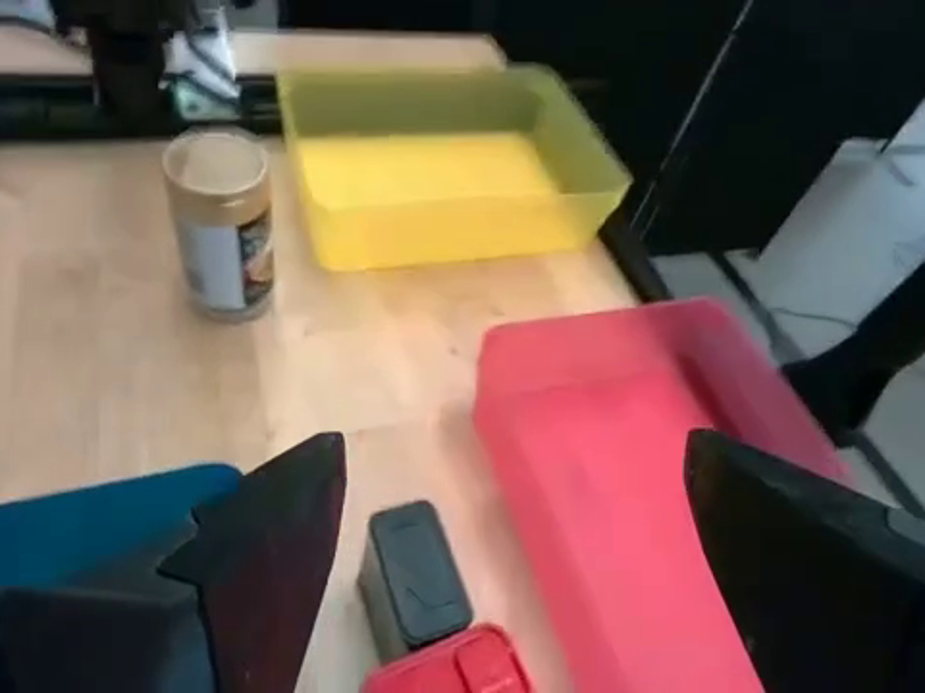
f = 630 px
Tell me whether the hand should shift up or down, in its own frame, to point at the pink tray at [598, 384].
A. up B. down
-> B. down
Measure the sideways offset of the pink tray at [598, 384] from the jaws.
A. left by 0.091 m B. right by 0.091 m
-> B. right by 0.091 m
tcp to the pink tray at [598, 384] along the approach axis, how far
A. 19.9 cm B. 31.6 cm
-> B. 31.6 cm
